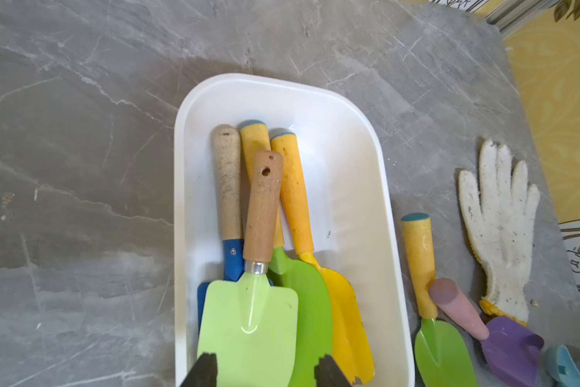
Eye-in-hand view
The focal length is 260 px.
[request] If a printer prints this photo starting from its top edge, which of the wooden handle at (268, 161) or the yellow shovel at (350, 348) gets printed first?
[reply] the wooden handle
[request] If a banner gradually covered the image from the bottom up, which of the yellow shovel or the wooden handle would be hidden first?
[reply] the yellow shovel
